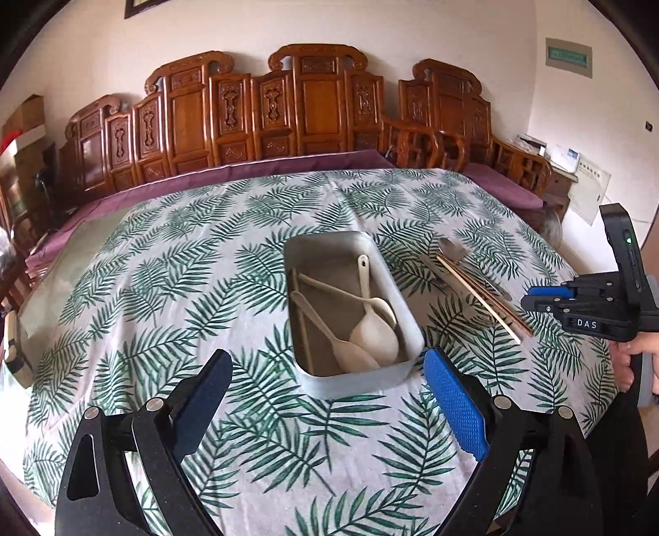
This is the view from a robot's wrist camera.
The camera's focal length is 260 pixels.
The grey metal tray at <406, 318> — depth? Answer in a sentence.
The depth is 25.3 cm.

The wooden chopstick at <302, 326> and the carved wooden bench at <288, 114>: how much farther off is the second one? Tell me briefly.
Around 84.1 cm deeper.

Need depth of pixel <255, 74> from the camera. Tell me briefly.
Approximately 102.5 cm.

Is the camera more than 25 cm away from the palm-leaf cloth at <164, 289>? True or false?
True.

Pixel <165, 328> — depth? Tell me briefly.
Looks like 28.5 cm.

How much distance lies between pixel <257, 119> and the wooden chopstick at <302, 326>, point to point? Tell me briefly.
~121.6 cm

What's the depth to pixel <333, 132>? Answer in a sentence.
Its depth is about 122.1 cm.

